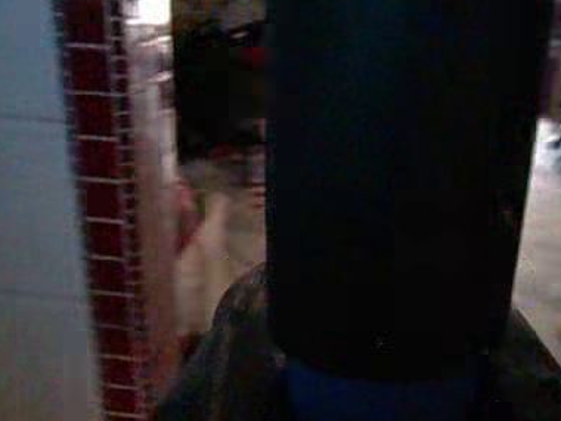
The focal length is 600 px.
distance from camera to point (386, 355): 60 mm
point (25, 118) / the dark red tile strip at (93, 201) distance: 112 mm
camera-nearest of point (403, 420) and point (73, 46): point (403, 420)
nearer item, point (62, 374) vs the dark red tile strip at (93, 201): the dark red tile strip at (93, 201)
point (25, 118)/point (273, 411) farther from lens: point (25, 118)
